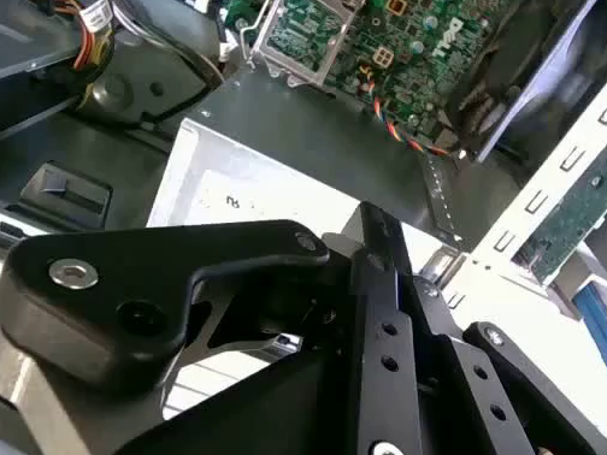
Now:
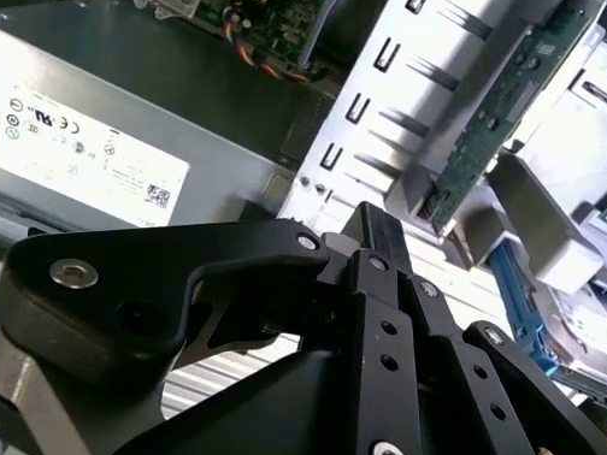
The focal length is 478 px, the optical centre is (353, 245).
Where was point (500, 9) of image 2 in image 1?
hidden
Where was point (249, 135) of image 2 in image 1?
[409, 211]
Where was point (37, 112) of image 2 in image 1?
[228, 197]
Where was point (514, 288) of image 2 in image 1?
out of view
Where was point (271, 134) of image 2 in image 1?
[421, 206]
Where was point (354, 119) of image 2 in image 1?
[531, 211]
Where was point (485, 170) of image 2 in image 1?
[593, 227]
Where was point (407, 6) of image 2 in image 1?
[598, 120]
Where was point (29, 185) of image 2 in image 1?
hidden
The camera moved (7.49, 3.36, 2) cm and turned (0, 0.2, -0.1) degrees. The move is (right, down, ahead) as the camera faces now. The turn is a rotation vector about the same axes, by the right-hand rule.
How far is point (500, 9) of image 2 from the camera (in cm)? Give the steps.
In image 1: hidden, so can't triangulate
Depth ~ 31.4 cm
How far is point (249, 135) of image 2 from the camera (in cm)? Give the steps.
In image 1: (409, 211)
Lens distortion: small
Without the rotation = (409, 211) rotated by (0, -0.2, 0.1) degrees = (407, 211)
Parallax in x = 407 - 249 = 158 px
Pixels from centre = 407 - 353 = 54 px
Depth = (focal length * move right - pixels from centre * move ahead) / parallax = (478 * 7.49 - 54 * 2) / 158 = (3580.22 - 108) / 158 = 3472.22 / 158 = 22.0 cm
